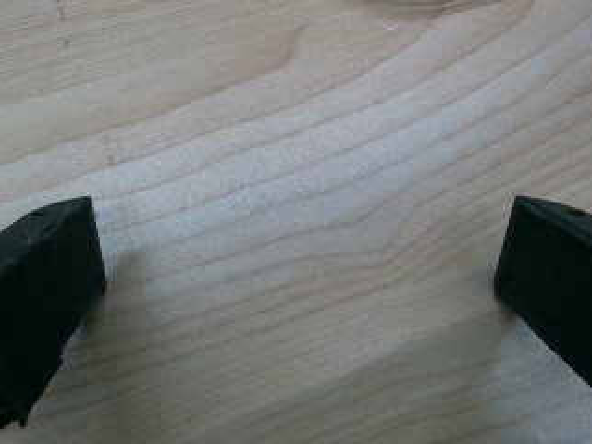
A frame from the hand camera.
Estimate the true distance between pixel (239, 313) and pixel (313, 274).
2.0 centimeters
At what distance from the camera does pixel (313, 274) appear?
10.0 centimeters
Compare the depth of pixel (221, 58) and pixel (245, 387). Which is farther?
Pixel (221, 58)
So how far is pixel (245, 387) from pixel (169, 156)?
6.3 centimeters
